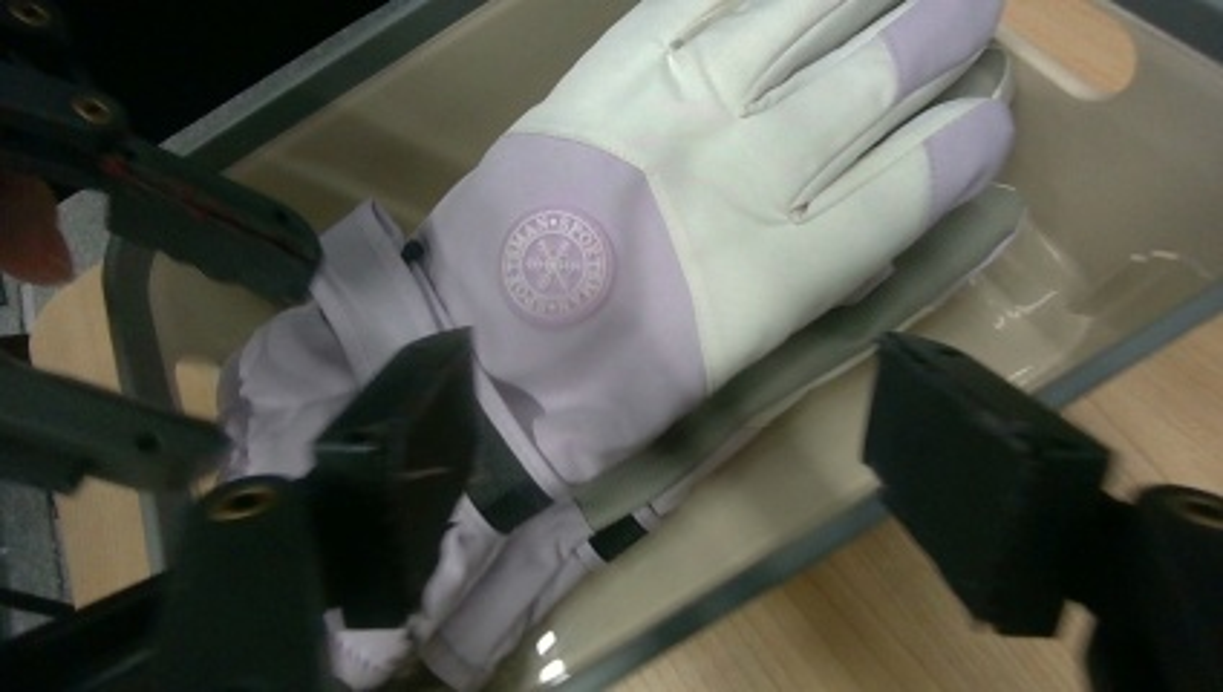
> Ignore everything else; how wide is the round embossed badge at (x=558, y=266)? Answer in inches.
Around 1.1 in
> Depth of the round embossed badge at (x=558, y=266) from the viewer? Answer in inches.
Around 6.3 in
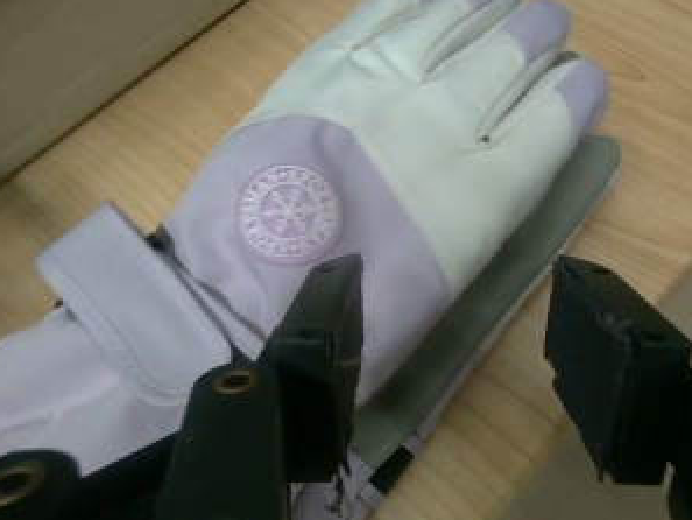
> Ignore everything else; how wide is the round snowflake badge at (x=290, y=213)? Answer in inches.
Around 1.1 in
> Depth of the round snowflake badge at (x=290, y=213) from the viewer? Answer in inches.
Around 5.5 in
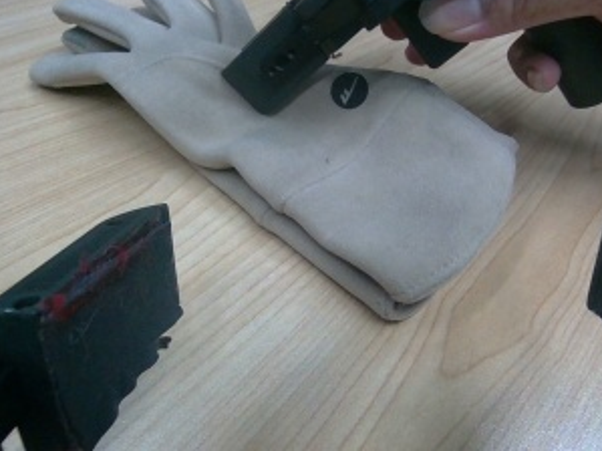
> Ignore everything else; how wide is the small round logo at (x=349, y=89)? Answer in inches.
Around 0.6 in
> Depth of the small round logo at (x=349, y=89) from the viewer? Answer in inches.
Around 6.7 in
